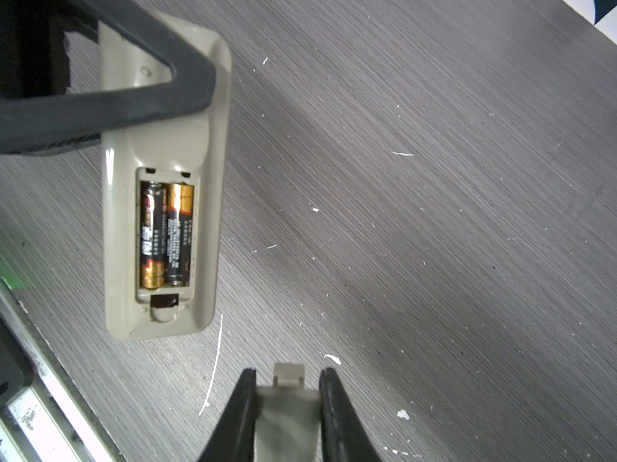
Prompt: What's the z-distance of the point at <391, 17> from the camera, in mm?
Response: 339mm.

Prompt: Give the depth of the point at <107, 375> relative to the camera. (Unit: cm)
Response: 21.1cm.

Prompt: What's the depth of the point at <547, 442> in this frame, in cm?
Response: 25.2cm.

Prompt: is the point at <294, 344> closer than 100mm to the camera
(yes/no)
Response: No.

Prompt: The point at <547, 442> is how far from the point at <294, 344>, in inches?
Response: 9.6in.

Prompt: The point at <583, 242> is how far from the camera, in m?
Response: 0.304m.

